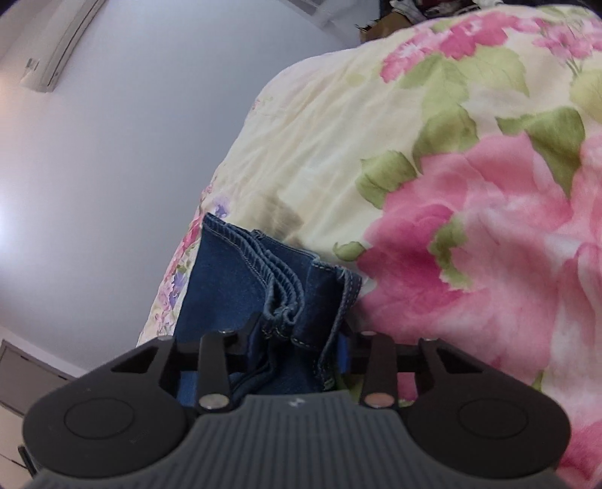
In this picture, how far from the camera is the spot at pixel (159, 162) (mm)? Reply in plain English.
Its depth is about 1594 millimeters.
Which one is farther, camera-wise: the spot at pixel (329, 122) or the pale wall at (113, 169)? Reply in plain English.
The pale wall at (113, 169), I'd say.
